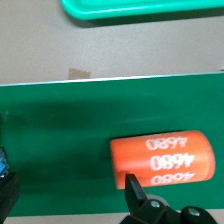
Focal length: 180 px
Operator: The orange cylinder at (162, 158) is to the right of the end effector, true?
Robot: yes
